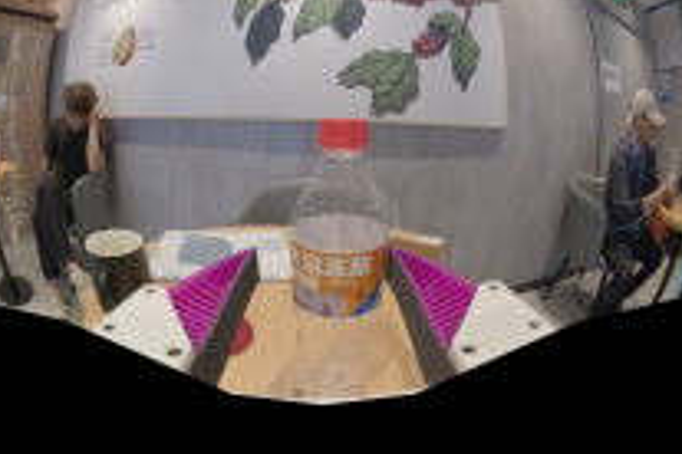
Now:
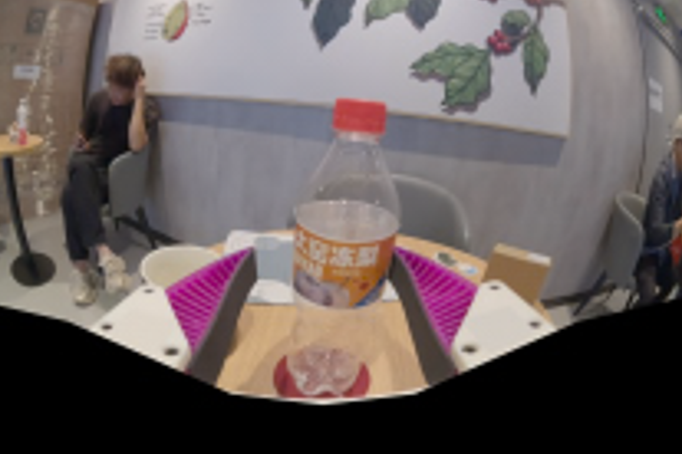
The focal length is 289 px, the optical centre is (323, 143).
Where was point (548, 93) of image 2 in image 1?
[480, 88]
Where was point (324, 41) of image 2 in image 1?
[256, 58]
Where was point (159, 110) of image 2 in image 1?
[113, 132]
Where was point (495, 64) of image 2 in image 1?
[422, 65]
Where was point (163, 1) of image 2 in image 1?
[113, 27]
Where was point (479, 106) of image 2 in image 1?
[407, 108]
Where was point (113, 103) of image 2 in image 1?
[71, 129]
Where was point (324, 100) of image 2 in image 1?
[258, 114]
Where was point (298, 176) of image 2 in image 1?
[242, 187]
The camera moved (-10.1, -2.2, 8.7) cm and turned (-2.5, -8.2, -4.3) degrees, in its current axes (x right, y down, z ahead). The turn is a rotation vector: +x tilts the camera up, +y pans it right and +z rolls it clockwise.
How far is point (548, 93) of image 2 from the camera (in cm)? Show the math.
Match in image 1: (480, 88)
Lens distortion: too large to triangulate
Depth by eye ≈ 103.4 cm
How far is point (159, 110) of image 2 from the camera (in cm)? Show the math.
Match in image 1: (113, 132)
Lens distortion: too large to triangulate
Depth by eye ≈ 162.2 cm
